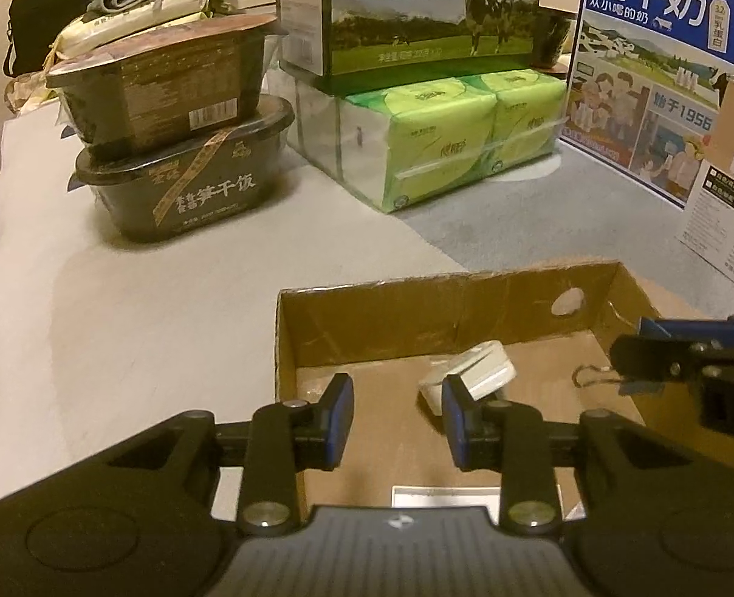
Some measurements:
- Seen from the camera, which is farther off, the spot at pixel column 168, row 307 or the spot at pixel column 451, row 572?
[A] the spot at pixel column 451, row 572 [B] the spot at pixel column 168, row 307
- B
- Relative to the camera, is the spot at pixel column 474, row 460 nearer than the spot at pixel column 100, row 216?
[A] No [B] Yes
- B
- The spot at pixel column 212, row 269 and the spot at pixel column 601, row 182: which one is nearer to the camera?
[A] the spot at pixel column 212, row 269 [B] the spot at pixel column 601, row 182
- A
- Depth reading at the spot at pixel column 381, row 373?
[A] 480 mm [B] 274 mm [C] 156 mm
- B
